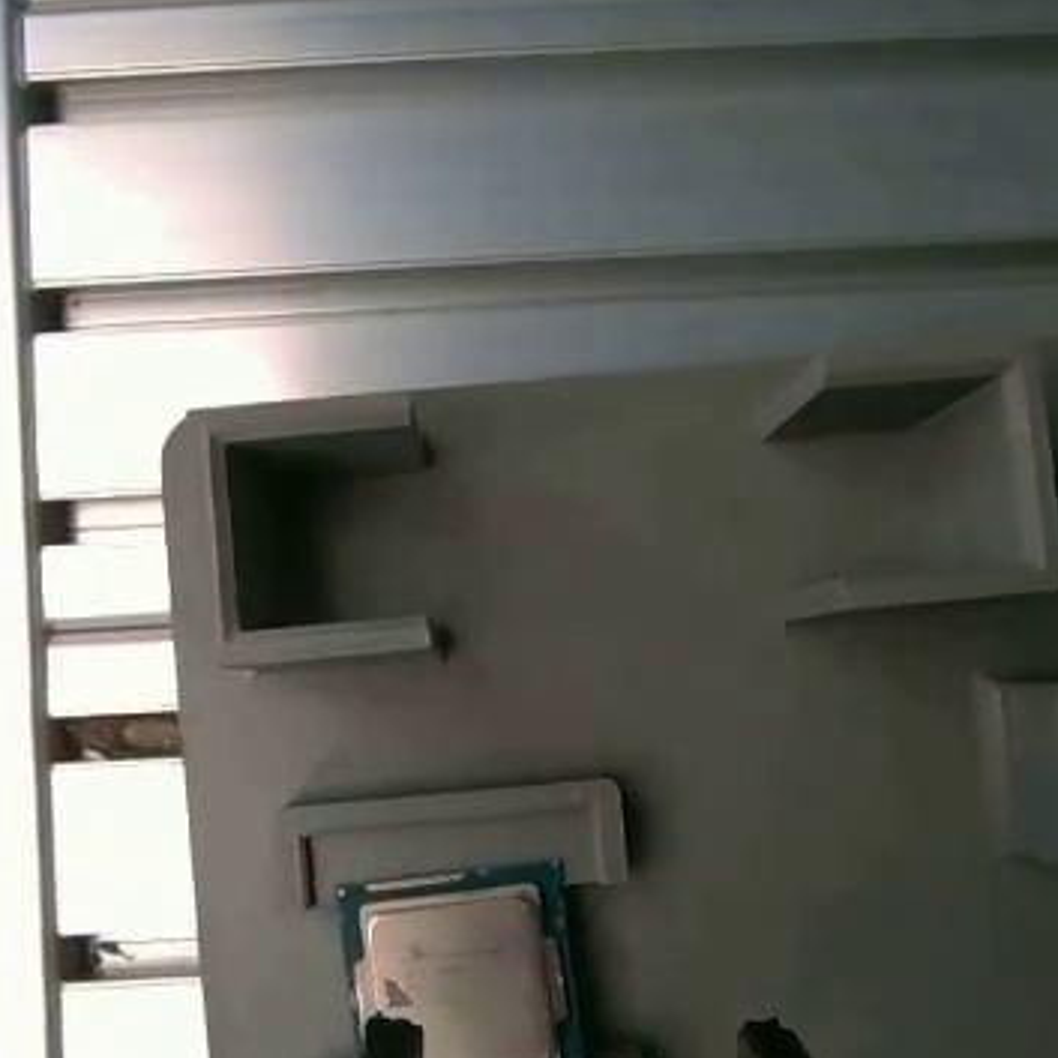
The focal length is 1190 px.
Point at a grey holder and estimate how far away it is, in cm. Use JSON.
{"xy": [939, 442], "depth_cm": 20.0}
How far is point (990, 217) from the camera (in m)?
0.223
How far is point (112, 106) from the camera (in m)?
0.224
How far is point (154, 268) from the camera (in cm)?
22.0
